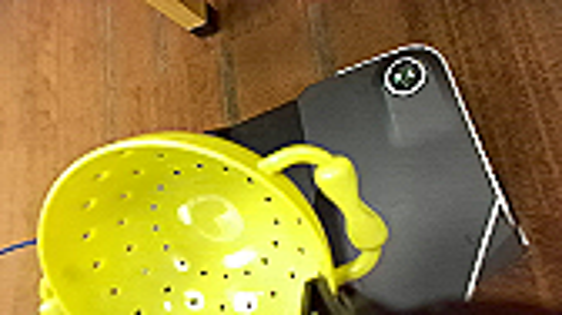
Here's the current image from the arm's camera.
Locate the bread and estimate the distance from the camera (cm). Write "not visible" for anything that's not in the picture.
not visible
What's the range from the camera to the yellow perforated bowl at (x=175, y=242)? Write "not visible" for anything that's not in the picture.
roughly 15.8 cm
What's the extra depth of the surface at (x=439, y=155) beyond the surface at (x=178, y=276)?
roughly 23.5 cm
